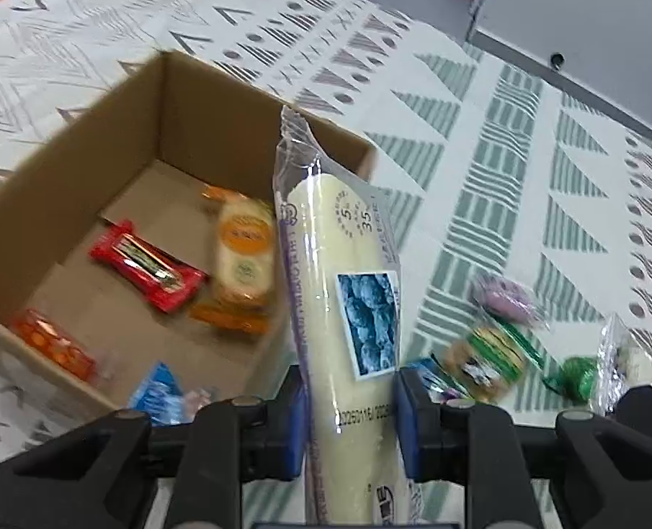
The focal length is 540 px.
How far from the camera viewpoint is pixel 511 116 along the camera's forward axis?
1.778 ft

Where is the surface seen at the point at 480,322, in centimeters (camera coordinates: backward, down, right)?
(-37.1, 4.2, 11.0)

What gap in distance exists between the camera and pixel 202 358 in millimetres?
298

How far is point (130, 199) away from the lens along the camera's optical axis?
345 millimetres

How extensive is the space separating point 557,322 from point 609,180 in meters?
0.23

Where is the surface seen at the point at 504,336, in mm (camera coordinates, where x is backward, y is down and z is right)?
(-351, 50, 122)

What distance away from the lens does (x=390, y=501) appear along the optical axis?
13.2 centimetres

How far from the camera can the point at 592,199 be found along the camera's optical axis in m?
0.49

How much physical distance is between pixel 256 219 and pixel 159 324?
0.09m

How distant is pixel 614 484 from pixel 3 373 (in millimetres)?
259

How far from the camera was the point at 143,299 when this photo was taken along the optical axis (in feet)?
1.02

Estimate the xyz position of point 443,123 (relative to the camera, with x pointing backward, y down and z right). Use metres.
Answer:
(-0.506, -0.139, 0.115)

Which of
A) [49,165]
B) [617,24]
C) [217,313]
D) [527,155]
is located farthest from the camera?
[617,24]

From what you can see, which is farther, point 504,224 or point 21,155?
point 504,224

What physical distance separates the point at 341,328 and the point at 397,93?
0.43 m

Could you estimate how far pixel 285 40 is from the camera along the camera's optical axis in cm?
53.3

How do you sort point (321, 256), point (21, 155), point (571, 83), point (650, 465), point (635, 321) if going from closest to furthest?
point (650, 465) < point (321, 256) < point (21, 155) < point (635, 321) < point (571, 83)

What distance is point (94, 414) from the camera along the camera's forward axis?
0.642 ft

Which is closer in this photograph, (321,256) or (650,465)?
(650,465)

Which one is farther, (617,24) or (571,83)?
(571,83)

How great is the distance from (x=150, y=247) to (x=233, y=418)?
0.810ft

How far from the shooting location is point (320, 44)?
54.0 cm

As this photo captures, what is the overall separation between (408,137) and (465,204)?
0.285 feet
